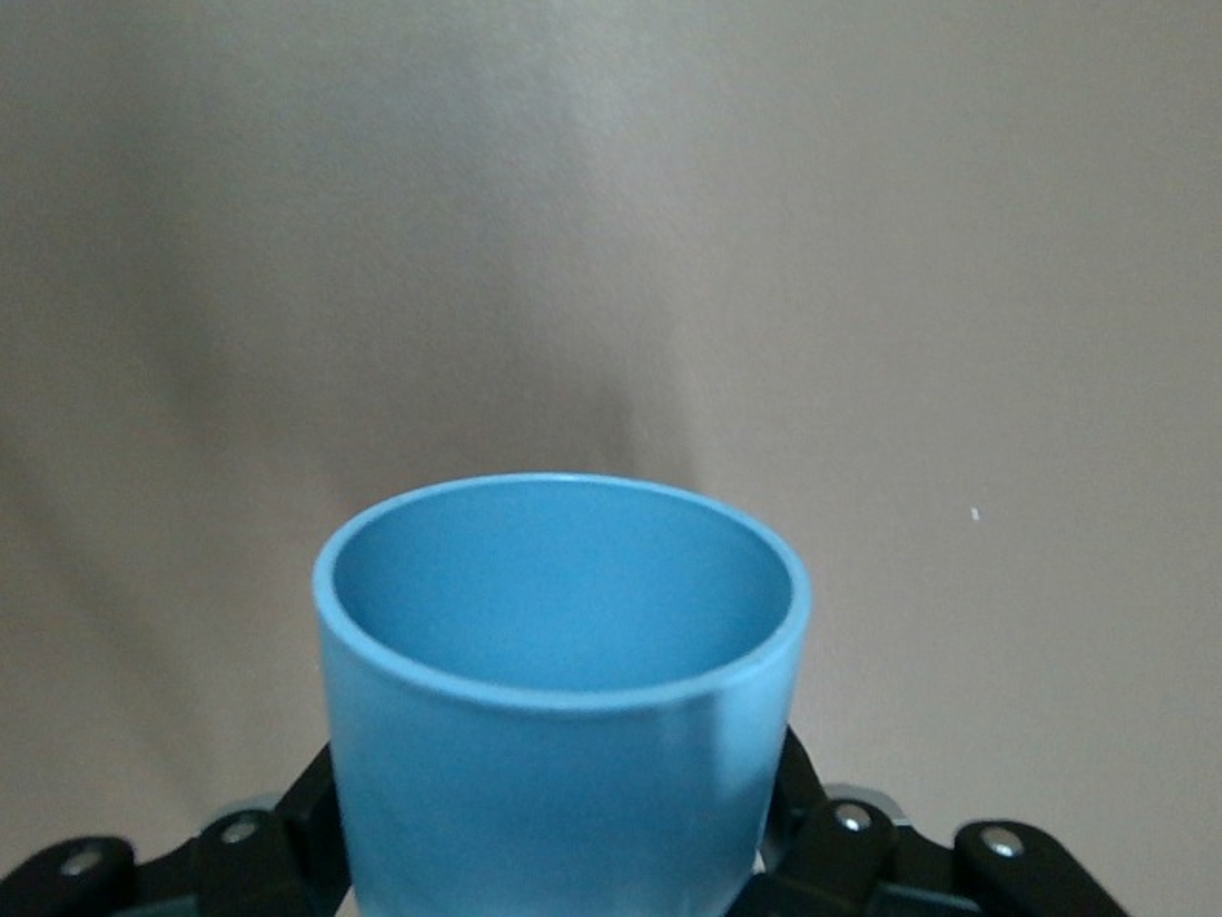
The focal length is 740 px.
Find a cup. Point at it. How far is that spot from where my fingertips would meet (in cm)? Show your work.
Where the fingertips would meet: pixel (567, 730), depth ~ 16.4 cm
Cup: pixel (562, 654), depth ~ 15.8 cm
Forward = object depth - fingertip depth = 15.8 - 16.4 = -0.6 cm
Right of the fingertips ~ -0.1 cm
Down from the fingertips ~ -1.9 cm
Straight-line distance = sqrt(forward**2 + right**2 + down**2) = sqrt((-0.6)**2 + (-0.1)**2 + (-1.9)**2) = 2.0 cm
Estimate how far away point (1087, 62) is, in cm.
22.8
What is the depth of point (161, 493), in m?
0.211
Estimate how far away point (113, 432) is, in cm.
20.8
